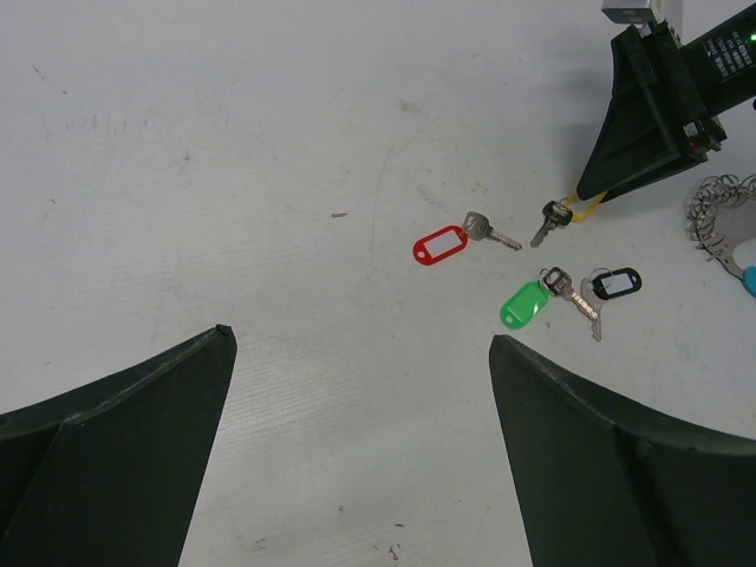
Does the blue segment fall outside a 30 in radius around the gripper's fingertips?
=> no
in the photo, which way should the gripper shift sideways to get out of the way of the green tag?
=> left
